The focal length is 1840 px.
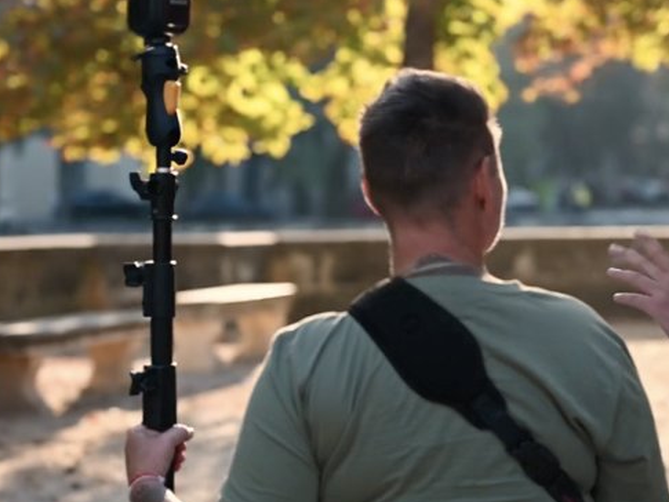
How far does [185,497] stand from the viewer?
361 inches

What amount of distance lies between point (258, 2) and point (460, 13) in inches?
99.1

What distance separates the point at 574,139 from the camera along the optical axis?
255ft

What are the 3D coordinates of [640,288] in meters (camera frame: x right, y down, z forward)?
(0.52, 0.06, 3.12)

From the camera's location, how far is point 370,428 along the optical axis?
253 centimetres

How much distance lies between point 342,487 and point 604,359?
413 mm

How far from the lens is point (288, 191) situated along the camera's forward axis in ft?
232

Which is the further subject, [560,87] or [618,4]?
[560,87]

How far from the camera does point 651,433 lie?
2691 millimetres

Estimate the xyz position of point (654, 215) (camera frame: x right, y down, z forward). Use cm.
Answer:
(1164, -128, 6662)

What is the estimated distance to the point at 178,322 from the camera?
560 inches

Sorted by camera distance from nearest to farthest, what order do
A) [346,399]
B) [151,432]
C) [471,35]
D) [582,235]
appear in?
[346,399], [151,432], [471,35], [582,235]

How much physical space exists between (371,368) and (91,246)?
15.5 metres

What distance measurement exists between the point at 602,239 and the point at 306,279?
299 centimetres

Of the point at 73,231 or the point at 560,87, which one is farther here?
the point at 73,231

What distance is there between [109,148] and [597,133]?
64390 millimetres

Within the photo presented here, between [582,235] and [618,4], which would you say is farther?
[582,235]

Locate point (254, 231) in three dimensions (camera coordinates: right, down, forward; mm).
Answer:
(-2279, -572, 52676)

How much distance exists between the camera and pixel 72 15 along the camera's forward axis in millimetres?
13267

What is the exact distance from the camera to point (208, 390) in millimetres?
13382

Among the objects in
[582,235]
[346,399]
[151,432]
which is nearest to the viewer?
[346,399]

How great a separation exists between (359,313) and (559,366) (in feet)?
0.95

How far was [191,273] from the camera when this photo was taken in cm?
1815
